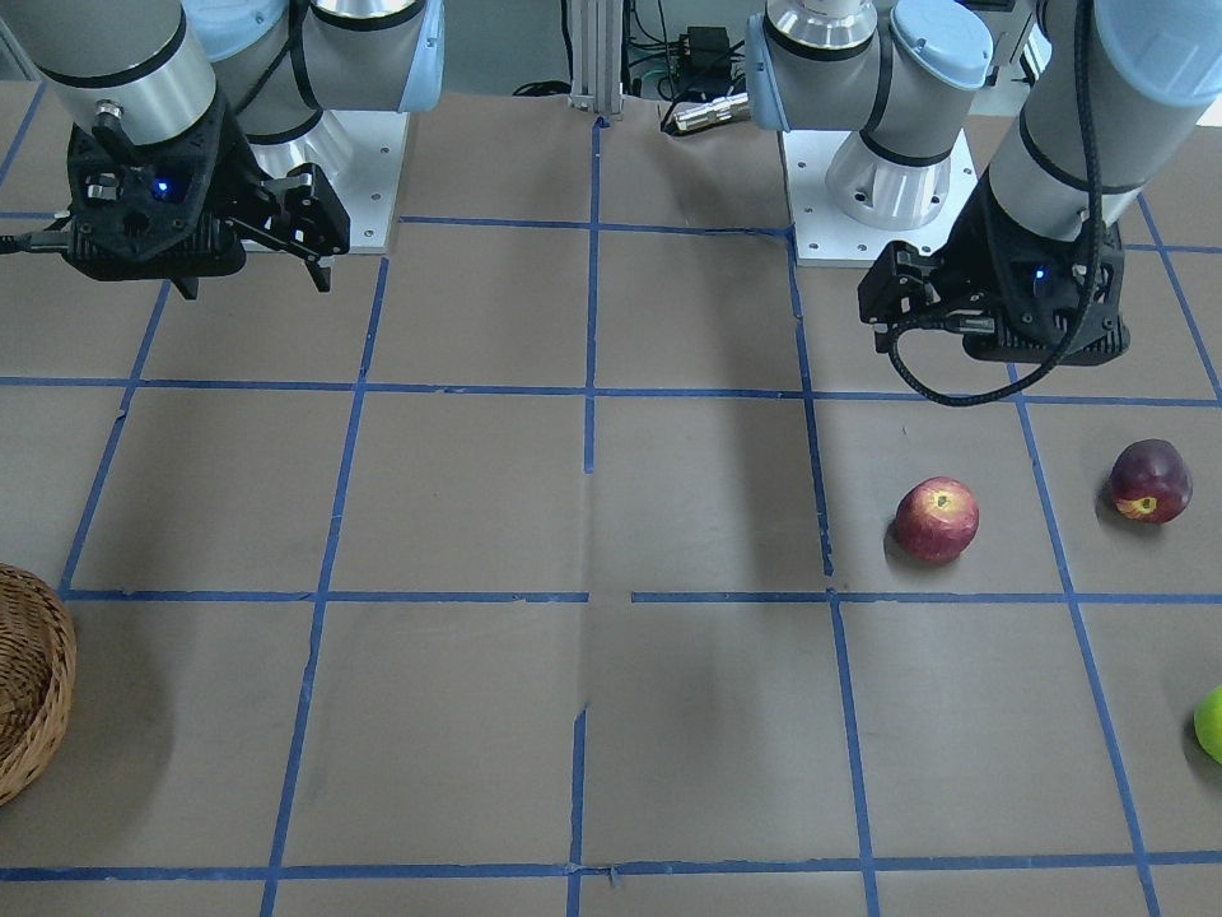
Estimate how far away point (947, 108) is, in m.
0.96
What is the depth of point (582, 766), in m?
0.77
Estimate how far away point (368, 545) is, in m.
0.87
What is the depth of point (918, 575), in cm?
88.2
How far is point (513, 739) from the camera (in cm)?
78.2
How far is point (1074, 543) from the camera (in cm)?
90.4
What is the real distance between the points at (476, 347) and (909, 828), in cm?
65.4
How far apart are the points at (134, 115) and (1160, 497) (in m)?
0.90
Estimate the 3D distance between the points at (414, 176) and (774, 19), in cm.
48.1
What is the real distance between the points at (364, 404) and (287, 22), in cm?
39.2
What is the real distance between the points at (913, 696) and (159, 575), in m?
0.72
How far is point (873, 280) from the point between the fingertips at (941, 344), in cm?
10.1
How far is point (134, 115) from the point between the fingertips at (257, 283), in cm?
19.6
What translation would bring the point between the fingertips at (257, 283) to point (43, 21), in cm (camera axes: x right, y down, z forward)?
1.3, -6.7, -23.9
